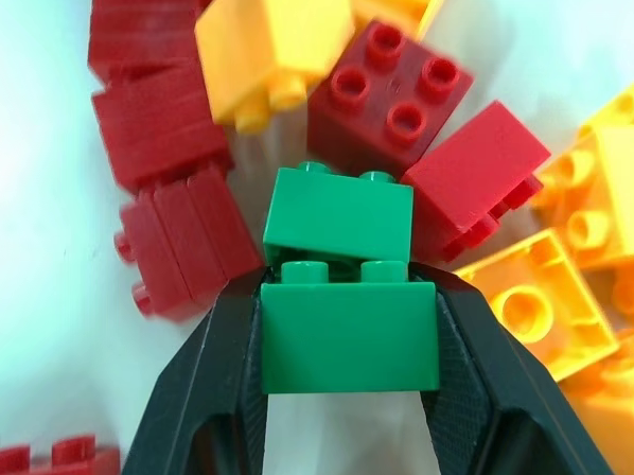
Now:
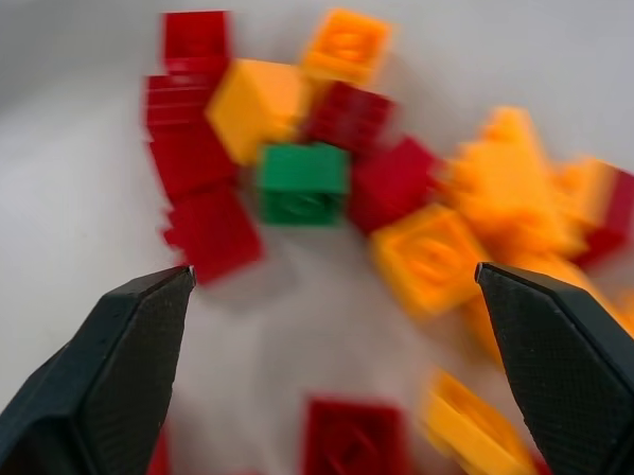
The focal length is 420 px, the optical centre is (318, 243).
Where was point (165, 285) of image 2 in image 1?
on the gripper
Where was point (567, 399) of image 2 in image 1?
on the gripper
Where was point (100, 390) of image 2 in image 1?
on the gripper
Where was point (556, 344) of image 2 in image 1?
on the gripper
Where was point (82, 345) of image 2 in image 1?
on the gripper
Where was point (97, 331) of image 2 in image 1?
on the gripper
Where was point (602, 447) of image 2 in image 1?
on the gripper
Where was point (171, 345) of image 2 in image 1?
on the gripper
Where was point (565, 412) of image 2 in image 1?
on the gripper
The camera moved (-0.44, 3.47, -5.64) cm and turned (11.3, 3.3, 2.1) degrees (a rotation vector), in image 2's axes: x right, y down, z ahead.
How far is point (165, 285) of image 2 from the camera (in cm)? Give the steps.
In image 1: it moves with the camera, so can't triangulate
Depth by eye ≈ 8.8 cm
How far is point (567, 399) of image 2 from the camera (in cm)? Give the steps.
In image 1: it moves with the camera, so can't triangulate
Depth by eye ≈ 6.9 cm
